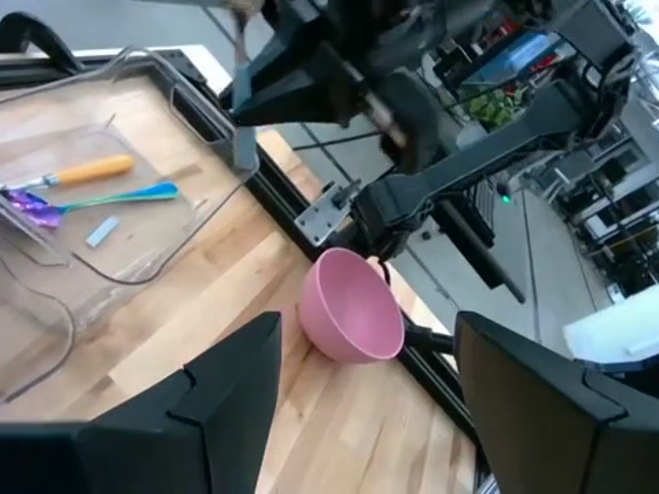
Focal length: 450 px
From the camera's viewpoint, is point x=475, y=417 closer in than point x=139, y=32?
yes
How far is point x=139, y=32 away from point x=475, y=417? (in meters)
2.51 meters
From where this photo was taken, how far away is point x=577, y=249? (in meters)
5.09 meters
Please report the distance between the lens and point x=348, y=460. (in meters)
0.48 meters
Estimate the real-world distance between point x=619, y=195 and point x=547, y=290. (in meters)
1.27 meters
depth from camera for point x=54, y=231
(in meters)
0.39 meters
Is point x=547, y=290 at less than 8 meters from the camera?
yes
